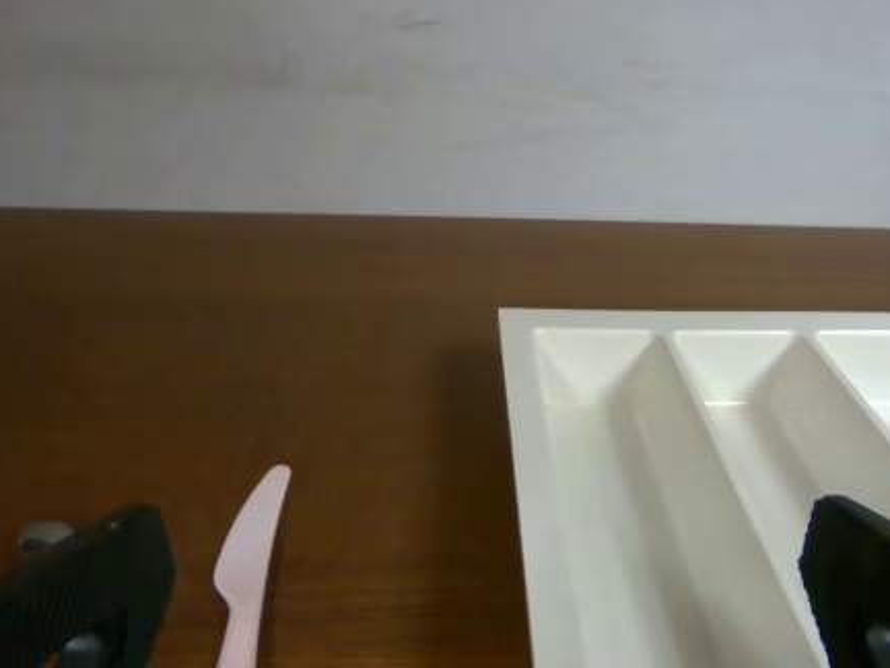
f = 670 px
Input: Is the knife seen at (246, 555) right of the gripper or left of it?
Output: left
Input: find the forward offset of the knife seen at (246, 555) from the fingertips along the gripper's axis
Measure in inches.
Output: 5.3in
